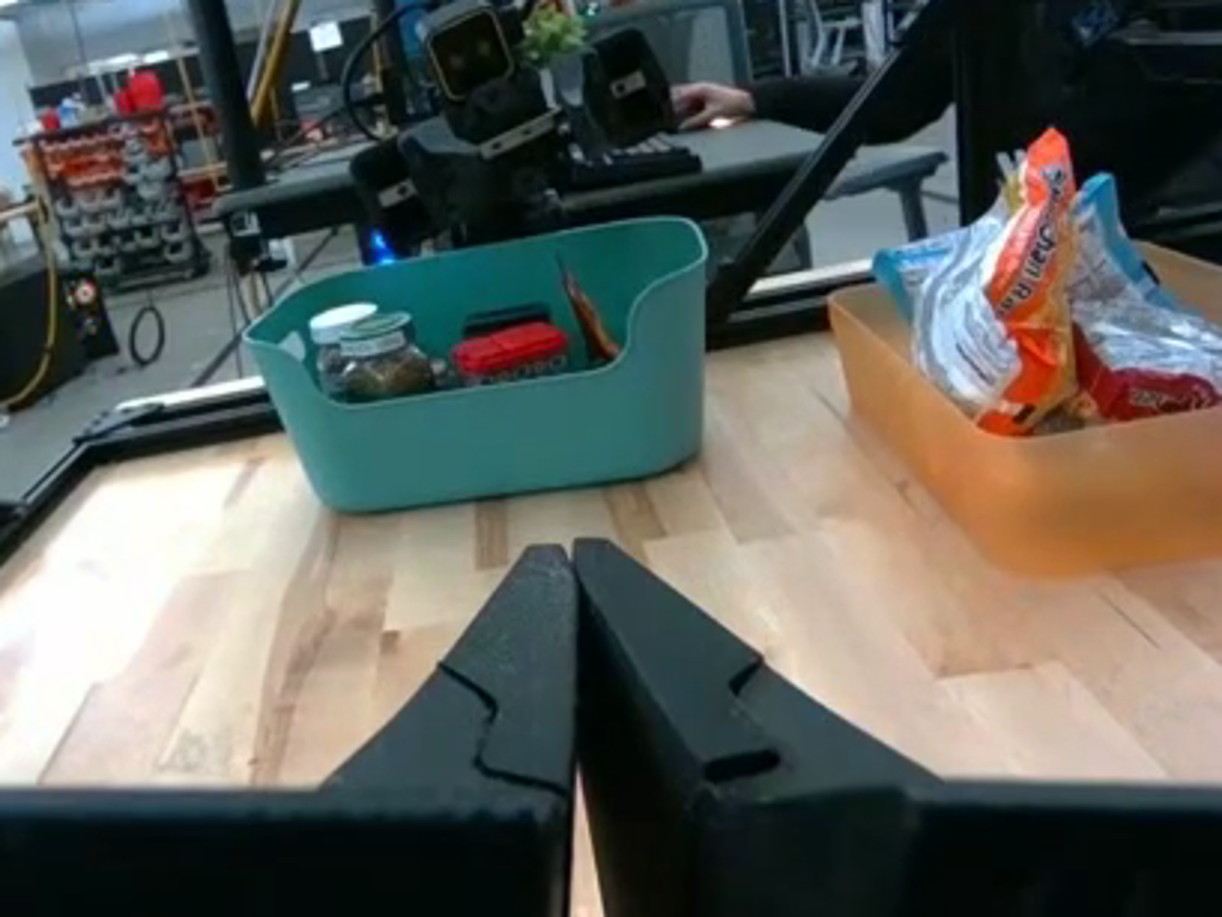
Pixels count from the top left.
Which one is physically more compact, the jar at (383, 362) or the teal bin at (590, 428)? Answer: jar
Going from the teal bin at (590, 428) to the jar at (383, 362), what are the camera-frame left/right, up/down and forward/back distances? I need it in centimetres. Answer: left 11.7, up 3.8 and forward 3.1
